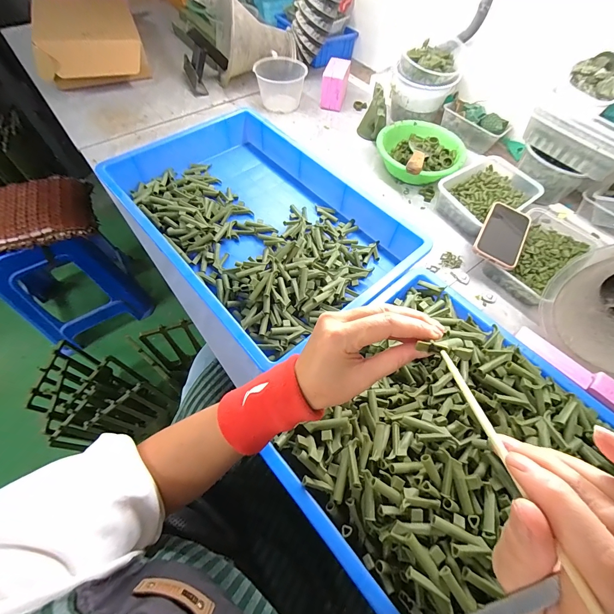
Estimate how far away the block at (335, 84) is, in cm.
86.7
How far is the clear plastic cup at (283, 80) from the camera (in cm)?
87.4
